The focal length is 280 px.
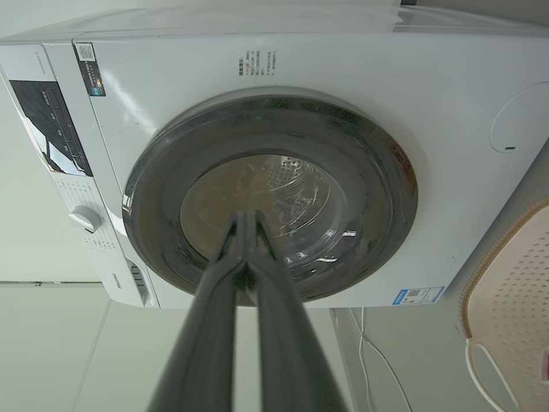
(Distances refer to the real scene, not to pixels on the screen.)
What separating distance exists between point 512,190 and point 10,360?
2.016 metres

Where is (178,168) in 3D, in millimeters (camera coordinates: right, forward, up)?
(-137, 394, 54)

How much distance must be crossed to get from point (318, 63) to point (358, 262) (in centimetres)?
37.9

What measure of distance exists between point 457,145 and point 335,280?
1.067ft

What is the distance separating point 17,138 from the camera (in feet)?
3.268

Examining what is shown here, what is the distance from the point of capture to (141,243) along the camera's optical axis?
0.477m

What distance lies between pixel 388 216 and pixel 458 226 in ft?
0.628

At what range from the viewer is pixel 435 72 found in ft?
1.284

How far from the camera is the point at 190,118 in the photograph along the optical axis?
1.113 feet

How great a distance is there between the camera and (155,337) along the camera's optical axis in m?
1.365

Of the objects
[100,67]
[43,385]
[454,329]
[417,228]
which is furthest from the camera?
[43,385]

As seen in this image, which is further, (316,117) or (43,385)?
(43,385)

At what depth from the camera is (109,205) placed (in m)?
0.482

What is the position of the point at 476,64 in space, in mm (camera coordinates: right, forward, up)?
(263, 392, 184)

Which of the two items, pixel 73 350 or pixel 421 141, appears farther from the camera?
pixel 73 350

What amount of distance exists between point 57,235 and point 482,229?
1.695 metres

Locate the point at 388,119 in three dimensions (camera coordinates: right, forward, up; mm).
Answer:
(162, 424, 124)

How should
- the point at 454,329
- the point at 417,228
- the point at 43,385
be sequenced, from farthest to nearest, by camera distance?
the point at 43,385 > the point at 454,329 > the point at 417,228

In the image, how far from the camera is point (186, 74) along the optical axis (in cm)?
35.4

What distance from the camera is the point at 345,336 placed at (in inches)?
55.17

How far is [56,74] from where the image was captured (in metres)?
0.340

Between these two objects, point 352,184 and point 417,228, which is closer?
point 352,184

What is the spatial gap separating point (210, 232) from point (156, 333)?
111.3cm
